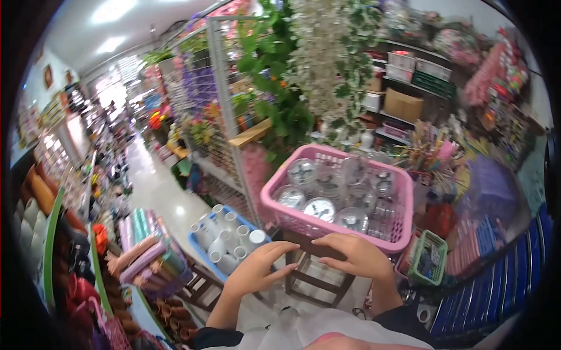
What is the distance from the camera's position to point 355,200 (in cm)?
50.5

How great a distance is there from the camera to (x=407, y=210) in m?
0.39

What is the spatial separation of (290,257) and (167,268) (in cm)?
56.0

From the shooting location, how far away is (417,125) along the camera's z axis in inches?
46.68

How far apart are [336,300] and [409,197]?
0.82m

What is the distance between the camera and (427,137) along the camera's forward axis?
1.16m

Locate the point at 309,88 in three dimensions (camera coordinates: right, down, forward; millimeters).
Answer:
(109, -373, 716)

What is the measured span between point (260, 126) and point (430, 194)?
178.9 cm

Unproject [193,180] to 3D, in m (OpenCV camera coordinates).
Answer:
(-0.865, 0.069, 1.546)

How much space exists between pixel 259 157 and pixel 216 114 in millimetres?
342

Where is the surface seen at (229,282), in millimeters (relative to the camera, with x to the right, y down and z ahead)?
(-106, 209, 284)

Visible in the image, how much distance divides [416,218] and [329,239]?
5.497ft

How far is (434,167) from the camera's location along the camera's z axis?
0.97 meters

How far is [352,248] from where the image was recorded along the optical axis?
277mm

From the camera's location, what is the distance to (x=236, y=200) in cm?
146.1

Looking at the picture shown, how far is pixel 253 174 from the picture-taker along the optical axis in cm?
100.2

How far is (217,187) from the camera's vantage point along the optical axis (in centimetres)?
161.2
